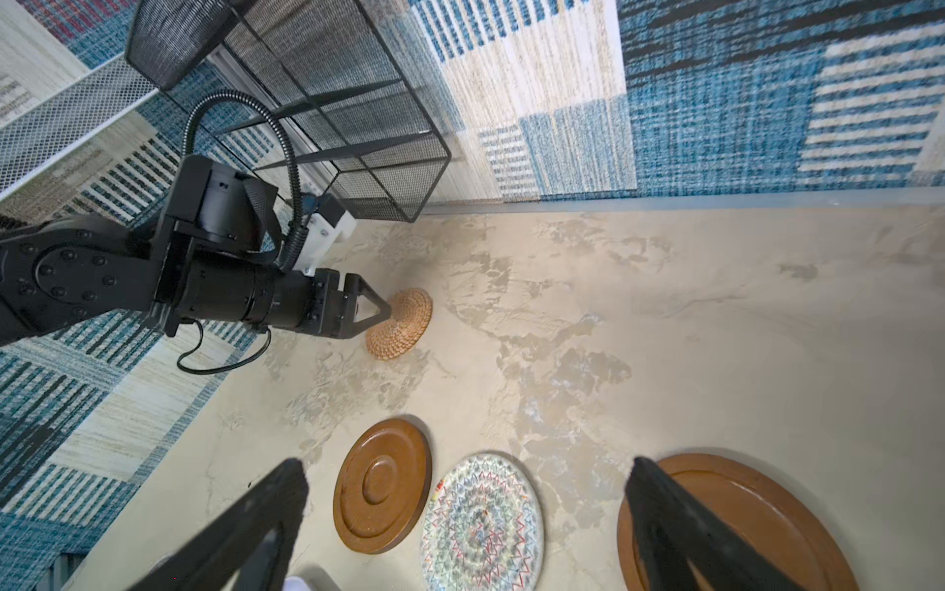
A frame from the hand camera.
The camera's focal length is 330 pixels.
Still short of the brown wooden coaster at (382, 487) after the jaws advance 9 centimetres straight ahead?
yes
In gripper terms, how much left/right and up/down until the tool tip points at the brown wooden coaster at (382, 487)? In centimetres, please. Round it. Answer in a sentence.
Slide 8 centimetres left and 22 centimetres down.
